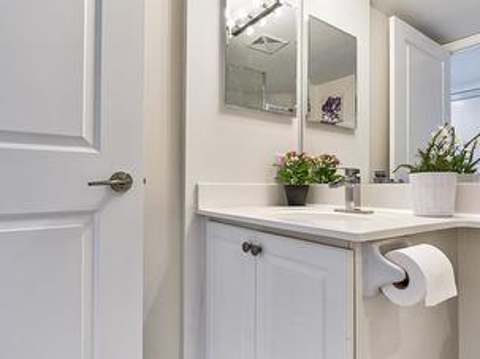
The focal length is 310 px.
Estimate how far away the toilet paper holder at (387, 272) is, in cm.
69.6
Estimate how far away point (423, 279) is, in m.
0.682
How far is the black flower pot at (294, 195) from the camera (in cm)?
142.1
